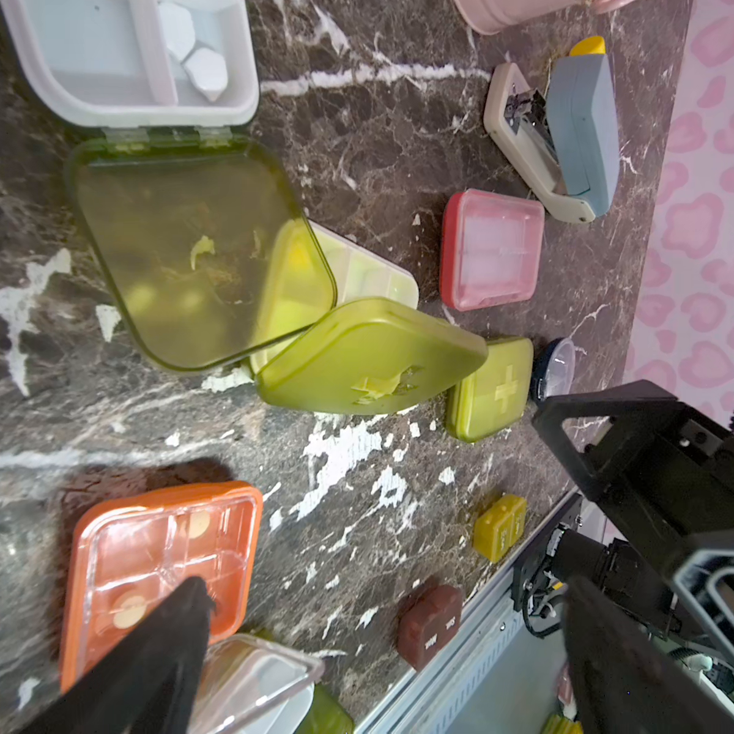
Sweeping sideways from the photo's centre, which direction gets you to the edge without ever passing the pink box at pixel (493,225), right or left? left
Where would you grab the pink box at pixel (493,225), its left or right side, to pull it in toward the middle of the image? left
